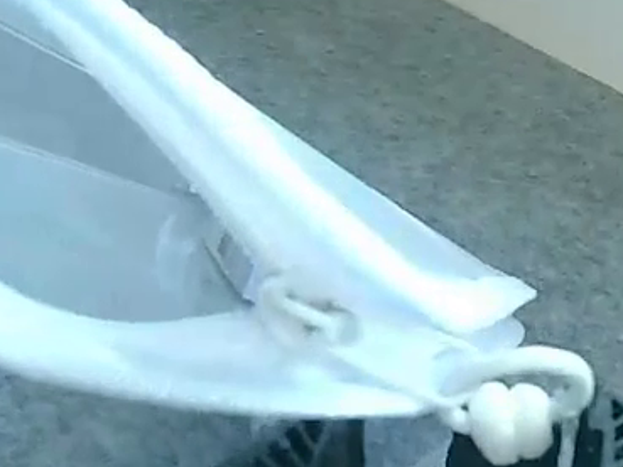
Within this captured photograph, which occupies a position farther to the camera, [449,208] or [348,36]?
[348,36]

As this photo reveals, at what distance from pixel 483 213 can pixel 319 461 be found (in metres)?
0.239

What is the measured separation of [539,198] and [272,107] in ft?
0.465

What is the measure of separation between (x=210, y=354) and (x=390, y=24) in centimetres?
40.9

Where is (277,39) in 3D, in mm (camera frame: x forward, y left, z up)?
(457, 19, 113)

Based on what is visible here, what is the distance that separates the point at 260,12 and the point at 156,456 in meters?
0.325

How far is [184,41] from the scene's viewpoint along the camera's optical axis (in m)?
0.444

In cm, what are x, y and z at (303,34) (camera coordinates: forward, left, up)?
(46.4, 0.4, 11.8)

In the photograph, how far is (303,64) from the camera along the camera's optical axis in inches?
17.07

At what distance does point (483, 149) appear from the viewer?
0.378 m

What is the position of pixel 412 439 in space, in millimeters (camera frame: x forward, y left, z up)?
(233, -31, -64)

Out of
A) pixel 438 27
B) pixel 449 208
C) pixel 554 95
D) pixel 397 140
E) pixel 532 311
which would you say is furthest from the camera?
pixel 438 27

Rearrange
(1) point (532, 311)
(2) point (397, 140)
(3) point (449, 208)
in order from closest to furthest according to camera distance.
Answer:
1. (1) point (532, 311)
2. (3) point (449, 208)
3. (2) point (397, 140)

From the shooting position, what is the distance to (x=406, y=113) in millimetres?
401

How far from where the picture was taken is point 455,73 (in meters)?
0.442

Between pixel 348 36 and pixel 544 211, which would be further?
pixel 348 36

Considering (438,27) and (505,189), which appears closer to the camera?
(505,189)

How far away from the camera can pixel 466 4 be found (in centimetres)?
51.9

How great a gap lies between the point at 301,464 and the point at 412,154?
0.275 meters

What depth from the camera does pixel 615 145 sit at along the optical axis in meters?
0.392

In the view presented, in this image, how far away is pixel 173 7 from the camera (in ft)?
1.569

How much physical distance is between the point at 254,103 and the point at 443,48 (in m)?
0.141

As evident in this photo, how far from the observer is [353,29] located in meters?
0.478
